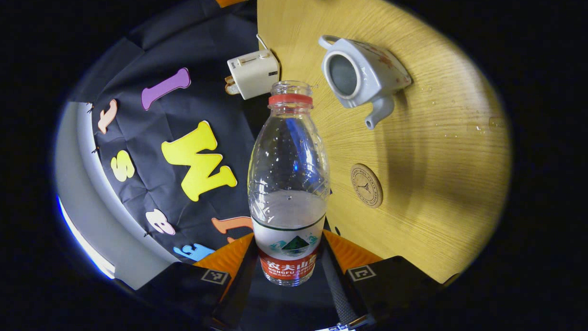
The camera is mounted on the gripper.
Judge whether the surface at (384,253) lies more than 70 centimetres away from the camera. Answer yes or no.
no

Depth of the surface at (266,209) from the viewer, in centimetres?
9.3 centimetres

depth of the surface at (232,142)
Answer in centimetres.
59.3 centimetres

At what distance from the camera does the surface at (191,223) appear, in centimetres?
67.2 centimetres

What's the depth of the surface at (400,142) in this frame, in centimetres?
17.3 centimetres

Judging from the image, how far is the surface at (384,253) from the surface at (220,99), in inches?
33.8 inches

